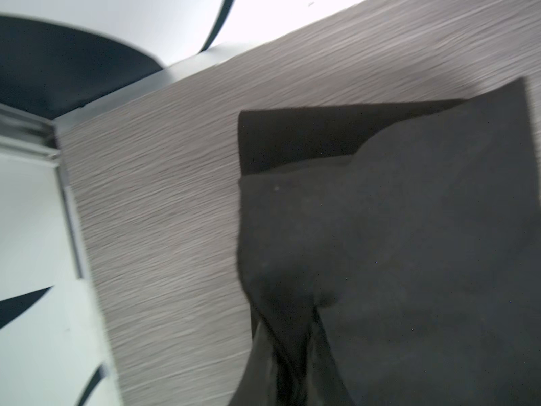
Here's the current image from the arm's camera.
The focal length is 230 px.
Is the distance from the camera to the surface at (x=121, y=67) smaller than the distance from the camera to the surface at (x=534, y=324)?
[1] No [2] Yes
1
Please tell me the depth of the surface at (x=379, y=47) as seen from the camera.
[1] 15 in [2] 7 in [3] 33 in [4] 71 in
2
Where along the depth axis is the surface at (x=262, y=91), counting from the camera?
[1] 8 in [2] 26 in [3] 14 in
1
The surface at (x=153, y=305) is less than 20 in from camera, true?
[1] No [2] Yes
2
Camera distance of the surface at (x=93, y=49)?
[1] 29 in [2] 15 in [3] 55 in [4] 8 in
4
